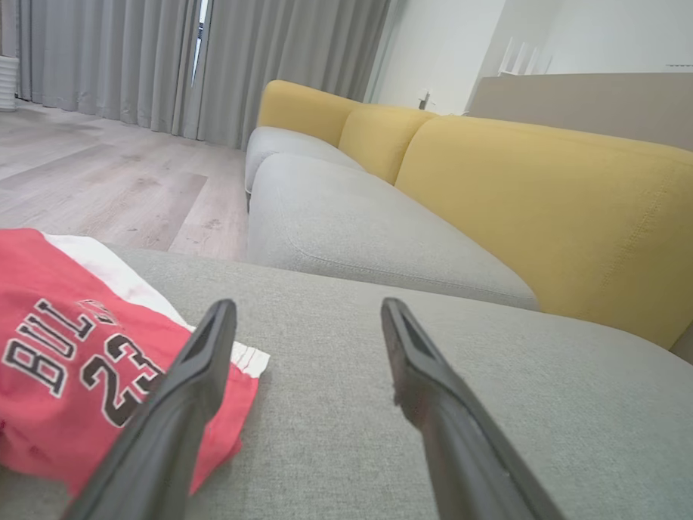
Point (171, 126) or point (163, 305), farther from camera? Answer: point (171, 126)
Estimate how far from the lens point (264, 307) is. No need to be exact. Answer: 325 millimetres
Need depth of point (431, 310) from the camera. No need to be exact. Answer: 441 millimetres
